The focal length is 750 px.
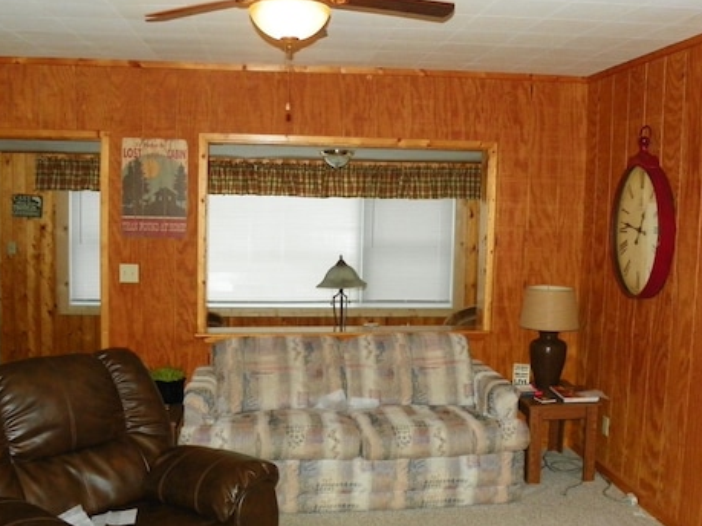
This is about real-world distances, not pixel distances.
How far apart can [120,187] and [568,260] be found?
2.96m

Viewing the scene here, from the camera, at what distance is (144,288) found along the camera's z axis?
482 cm

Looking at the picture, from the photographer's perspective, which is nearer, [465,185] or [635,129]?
[635,129]

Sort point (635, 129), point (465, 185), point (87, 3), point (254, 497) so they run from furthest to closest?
point (465, 185), point (635, 129), point (87, 3), point (254, 497)

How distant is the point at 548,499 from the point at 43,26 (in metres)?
3.63

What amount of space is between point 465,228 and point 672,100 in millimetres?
3470

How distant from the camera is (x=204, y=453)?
10.1 feet

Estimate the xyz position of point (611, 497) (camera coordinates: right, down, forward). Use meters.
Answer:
(1.47, 1.33, 4.16)

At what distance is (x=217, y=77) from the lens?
4781 millimetres

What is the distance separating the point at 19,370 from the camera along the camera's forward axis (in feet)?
9.93

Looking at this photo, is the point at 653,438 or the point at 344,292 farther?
the point at 344,292

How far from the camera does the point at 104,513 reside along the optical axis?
9.87 ft

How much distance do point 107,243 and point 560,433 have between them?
3.16 m

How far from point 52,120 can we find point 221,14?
1.74 metres

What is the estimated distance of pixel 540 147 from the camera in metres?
4.98

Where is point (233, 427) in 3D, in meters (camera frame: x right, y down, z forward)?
(-0.61, 0.85, 3.89)

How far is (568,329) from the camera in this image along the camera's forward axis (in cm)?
449

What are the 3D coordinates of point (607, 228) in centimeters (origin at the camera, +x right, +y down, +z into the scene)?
(160, -21, 462)

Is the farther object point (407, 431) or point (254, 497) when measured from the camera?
point (407, 431)

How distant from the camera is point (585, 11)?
3.28 meters

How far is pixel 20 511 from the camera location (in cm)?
252

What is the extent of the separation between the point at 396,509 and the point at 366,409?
63 centimetres

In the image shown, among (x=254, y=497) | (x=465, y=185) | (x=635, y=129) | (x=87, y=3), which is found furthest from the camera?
(x=465, y=185)
